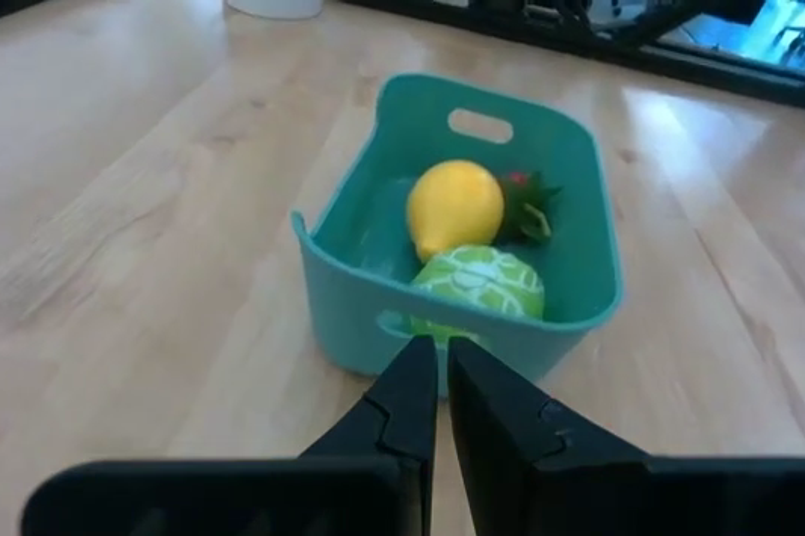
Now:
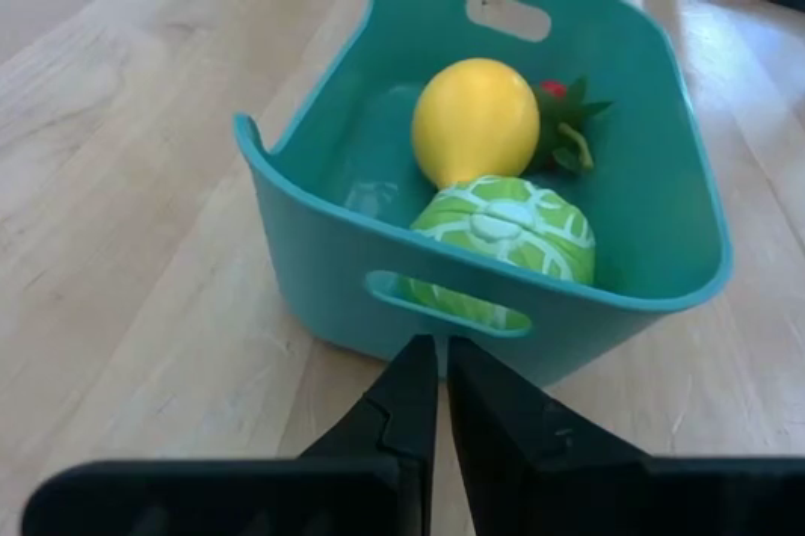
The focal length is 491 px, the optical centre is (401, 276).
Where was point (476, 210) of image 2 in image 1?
[456, 269]
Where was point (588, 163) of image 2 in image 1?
[547, 233]
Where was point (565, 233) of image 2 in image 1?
[519, 283]
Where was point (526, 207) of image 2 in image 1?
[491, 266]
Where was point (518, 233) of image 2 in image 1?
[485, 283]
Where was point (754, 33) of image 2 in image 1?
[689, 116]
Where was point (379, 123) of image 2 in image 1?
[384, 205]
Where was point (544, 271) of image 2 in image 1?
[503, 309]
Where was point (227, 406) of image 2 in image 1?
[287, 415]
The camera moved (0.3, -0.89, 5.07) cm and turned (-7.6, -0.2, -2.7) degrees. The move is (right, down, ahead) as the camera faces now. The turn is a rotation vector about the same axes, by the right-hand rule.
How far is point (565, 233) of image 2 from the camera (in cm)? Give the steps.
Match in image 1: (519, 283)
Lens distortion: small
With the camera's turn undone = (519, 283) rotated by (7.6, 0.2, 2.7) degrees = (523, 223)
Parallax in x = 523 − 565 = -42 px
Pixels from centre = 523 − 401 = 122 px
Depth = (focal length × move right − pixels from centre × move ahead) ÷ parallax = (491 × 0.3 − 122 × 5.07) ÷ (-42) = (147.3 − 618.54) ÷ (-42) = -471.24 ÷ (-42) = 11.2 cm
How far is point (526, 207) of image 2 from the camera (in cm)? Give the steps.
Match in image 1: (491, 266)
Lens distortion: small
With the camera's turn undone = (491, 266) rotated by (7.6, 0.2, 2.7) degrees = (496, 205)
Parallax in x = 496 − 526 = -30 px
Pixels from centre = 496 − 401 = 95 px
Depth = (focal length × move right − pixels from centre × move ahead) ÷ parallax = (491 × 0.3 − 95 × 5.07) ÷ (-30) = (147.3 − 481.65) ÷ (-30) = -334.35 ÷ (-30) = 11.1 cm
